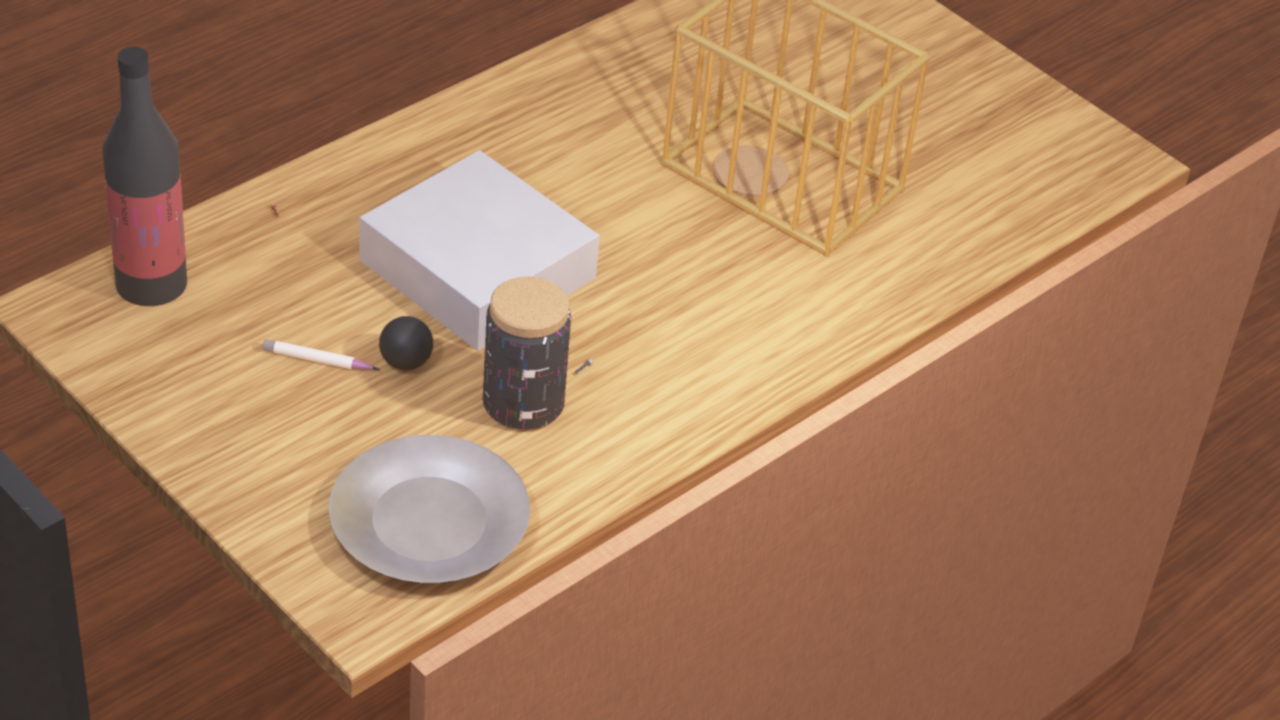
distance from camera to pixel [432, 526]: 2.41 m
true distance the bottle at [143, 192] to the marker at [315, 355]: 0.24 m
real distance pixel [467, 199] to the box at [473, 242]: 0.07 m
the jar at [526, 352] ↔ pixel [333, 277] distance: 0.33 m
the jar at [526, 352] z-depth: 2.44 m
